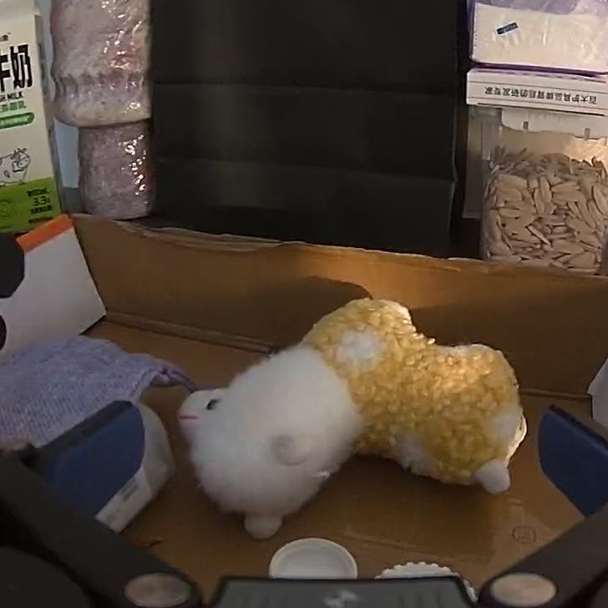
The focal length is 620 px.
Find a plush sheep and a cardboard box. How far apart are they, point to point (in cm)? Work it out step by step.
Plush sheep: at (367, 384), depth ≈ 24.3 cm
Cardboard box: at (209, 306), depth ≈ 34.8 cm
Difference across the image ≈ 8.9 cm
Depth difference = 34.8 − 24.3 = 10.5 cm
Distance = √(difference across the image² + depth difference²) = √(8.9² + 10.5²) = 13.8 cm
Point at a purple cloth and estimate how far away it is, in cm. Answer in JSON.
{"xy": [47, 388], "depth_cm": 23.5}
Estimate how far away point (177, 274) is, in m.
0.347
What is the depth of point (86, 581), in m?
0.057
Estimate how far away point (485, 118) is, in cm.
41.8
